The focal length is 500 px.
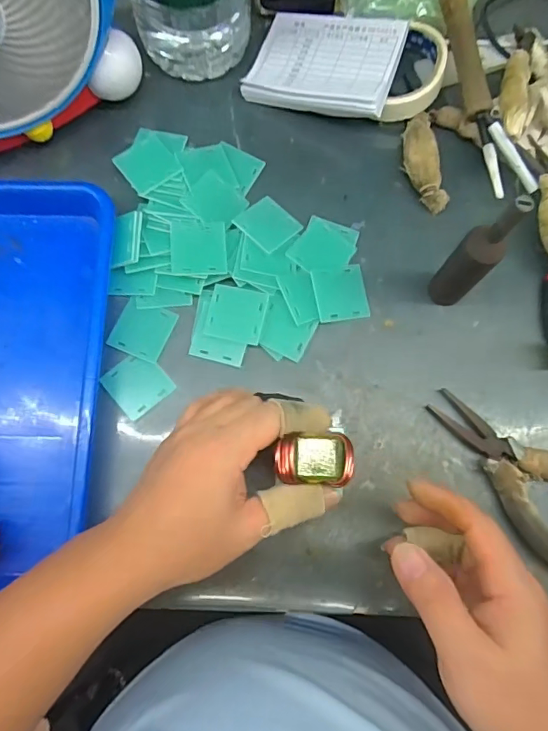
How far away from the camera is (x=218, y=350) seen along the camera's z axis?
411 mm

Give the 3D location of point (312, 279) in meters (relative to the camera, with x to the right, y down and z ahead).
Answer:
(0.032, -0.073, 0.420)

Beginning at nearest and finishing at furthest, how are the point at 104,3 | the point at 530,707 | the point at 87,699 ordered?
the point at 530,707, the point at 104,3, the point at 87,699

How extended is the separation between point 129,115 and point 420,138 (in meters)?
0.268

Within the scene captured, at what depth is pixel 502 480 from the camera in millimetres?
382

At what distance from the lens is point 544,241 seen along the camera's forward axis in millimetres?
413

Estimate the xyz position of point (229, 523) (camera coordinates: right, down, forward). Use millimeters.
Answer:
(-26, 92, 292)

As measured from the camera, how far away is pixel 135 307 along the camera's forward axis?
0.421m

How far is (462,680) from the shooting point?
0.858 ft

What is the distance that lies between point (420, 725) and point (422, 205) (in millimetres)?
392

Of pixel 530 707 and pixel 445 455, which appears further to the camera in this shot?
pixel 445 455

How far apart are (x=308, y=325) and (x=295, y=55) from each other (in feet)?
0.859

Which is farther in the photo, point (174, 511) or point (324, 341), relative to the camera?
point (324, 341)

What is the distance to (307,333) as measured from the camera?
16.21 inches

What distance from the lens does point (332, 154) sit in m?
0.460

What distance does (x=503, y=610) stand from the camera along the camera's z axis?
0.886ft

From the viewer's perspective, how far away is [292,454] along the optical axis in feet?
1.000

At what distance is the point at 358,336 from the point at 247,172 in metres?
0.180

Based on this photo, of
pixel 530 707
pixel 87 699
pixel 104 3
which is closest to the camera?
pixel 530 707

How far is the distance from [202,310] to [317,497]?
187 millimetres

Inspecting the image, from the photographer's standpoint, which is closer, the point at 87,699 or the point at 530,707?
the point at 530,707

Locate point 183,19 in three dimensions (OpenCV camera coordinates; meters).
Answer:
(-0.078, -0.295, 0.422)

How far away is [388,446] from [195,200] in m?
0.265
